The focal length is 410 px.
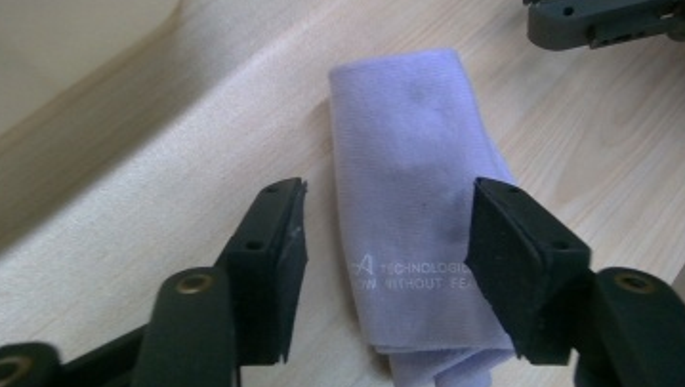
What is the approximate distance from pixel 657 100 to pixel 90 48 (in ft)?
0.76

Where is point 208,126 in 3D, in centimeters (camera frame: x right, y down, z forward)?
(-4.1, -2.1, 12.7)

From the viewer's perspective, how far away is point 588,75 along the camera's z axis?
7.10 inches

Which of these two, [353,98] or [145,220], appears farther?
[145,220]

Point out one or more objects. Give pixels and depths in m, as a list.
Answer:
- cloth (411, 166): 0.095 m

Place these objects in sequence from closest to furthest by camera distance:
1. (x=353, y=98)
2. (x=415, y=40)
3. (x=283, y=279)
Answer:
(x=283, y=279)
(x=353, y=98)
(x=415, y=40)

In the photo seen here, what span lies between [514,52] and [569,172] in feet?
0.18

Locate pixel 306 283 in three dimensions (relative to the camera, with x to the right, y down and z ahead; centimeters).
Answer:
(-1.2, 2.9, 13.4)

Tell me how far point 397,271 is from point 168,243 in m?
0.07

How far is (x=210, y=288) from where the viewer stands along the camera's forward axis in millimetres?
69

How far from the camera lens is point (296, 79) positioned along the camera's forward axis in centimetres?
13.8

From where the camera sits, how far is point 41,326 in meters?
0.11

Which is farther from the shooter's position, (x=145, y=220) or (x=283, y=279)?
(x=145, y=220)

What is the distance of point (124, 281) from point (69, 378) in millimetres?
59

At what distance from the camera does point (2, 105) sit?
95 mm

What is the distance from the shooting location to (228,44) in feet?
0.43

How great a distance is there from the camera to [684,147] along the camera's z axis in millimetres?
197

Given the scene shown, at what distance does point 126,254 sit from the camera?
0.12 metres
